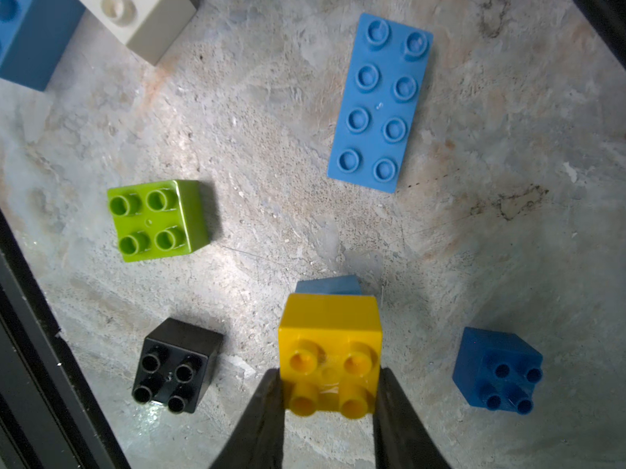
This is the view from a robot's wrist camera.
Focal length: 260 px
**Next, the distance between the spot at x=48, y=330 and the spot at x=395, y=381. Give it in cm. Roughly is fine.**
18

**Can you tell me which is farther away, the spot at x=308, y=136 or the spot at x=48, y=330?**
spot at x=48, y=330

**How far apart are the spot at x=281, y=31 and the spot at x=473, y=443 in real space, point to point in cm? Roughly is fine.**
24

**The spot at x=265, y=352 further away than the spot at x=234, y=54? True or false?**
true

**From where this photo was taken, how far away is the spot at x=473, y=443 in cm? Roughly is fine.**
16

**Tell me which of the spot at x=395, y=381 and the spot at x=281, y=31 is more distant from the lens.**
spot at x=281, y=31

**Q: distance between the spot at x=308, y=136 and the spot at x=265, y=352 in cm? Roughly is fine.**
11

